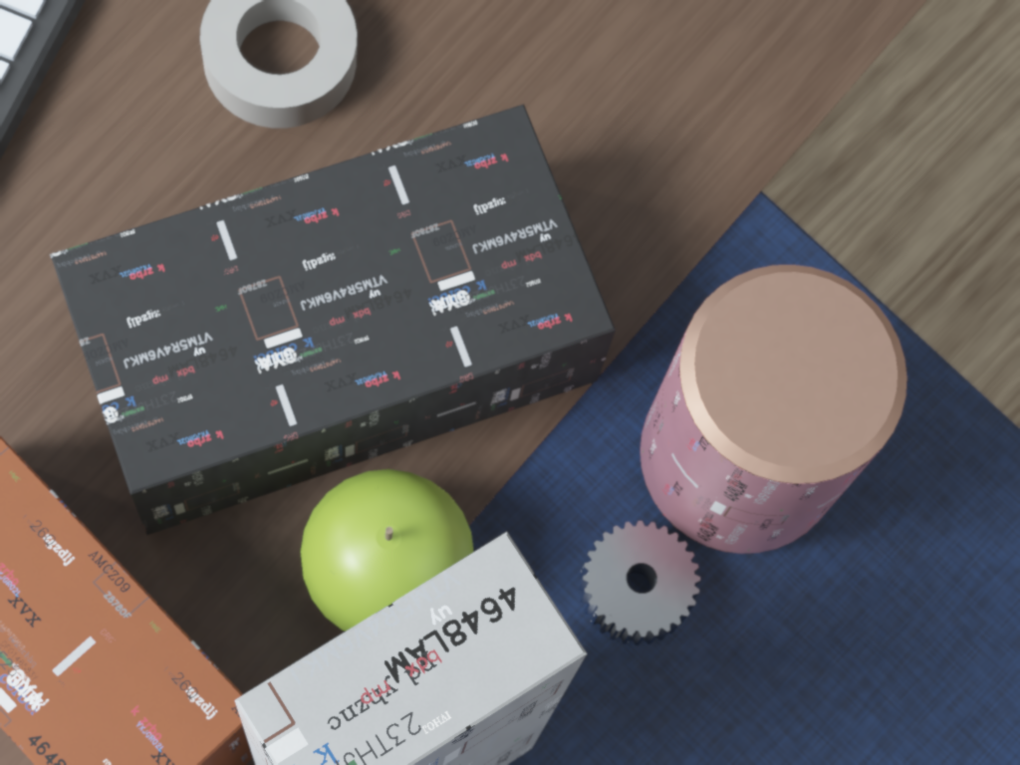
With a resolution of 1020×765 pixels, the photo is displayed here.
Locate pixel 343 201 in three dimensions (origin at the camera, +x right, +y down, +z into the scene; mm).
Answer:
(-58, -63, 759)

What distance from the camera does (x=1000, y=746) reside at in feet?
2.57

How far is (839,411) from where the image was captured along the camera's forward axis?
2.293ft

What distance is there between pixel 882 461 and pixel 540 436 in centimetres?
12.7

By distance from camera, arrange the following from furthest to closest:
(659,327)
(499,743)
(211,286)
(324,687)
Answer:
1. (659,327)
2. (211,286)
3. (499,743)
4. (324,687)

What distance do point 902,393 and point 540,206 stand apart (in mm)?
145

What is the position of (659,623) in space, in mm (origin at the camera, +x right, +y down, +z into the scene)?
(53, 85, 769)

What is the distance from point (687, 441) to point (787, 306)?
55 mm

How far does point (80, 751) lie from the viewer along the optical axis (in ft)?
2.23

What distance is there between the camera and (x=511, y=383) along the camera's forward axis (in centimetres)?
76.9

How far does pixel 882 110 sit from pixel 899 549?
88.0 centimetres

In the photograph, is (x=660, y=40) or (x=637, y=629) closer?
(x=637, y=629)

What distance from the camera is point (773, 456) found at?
69.3cm

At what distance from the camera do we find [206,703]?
0.69m

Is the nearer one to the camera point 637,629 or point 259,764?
point 259,764

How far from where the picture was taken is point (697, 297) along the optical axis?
32.47 inches

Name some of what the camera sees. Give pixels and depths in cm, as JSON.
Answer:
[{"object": "gear", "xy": [648, 562], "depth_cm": 77.5}]

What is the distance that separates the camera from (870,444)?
0.70m
